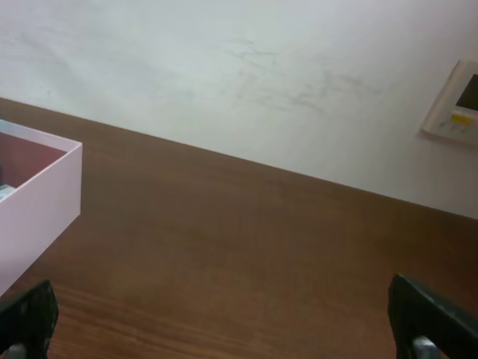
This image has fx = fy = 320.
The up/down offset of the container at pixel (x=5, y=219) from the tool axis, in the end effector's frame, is 6 centimeters down.
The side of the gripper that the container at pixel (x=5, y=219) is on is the left.
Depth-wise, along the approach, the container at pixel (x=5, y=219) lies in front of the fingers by 14 centimeters.
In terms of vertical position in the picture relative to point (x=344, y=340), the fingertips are further up.
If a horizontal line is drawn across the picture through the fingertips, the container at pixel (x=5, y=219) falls above it.
